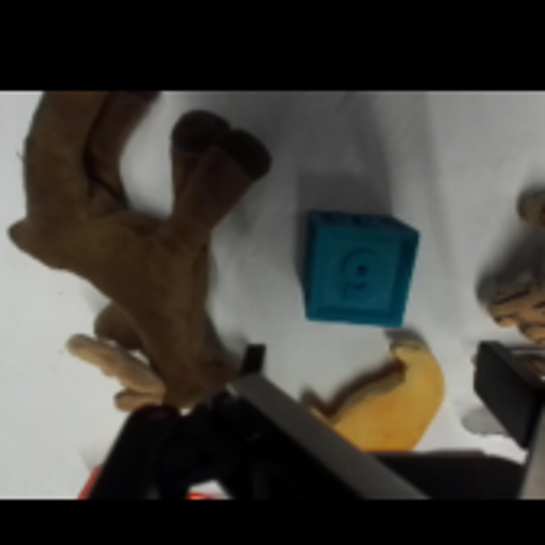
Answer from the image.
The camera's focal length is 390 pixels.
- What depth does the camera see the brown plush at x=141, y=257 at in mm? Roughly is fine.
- around 216 mm
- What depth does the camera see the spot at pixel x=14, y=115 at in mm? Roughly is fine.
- around 250 mm
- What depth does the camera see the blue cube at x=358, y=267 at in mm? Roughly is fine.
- around 217 mm
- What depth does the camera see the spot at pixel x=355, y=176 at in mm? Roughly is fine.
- around 251 mm
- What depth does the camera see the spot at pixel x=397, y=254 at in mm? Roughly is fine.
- around 214 mm
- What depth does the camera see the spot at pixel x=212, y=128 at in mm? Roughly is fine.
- around 228 mm
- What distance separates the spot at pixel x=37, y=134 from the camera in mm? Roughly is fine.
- around 207 mm
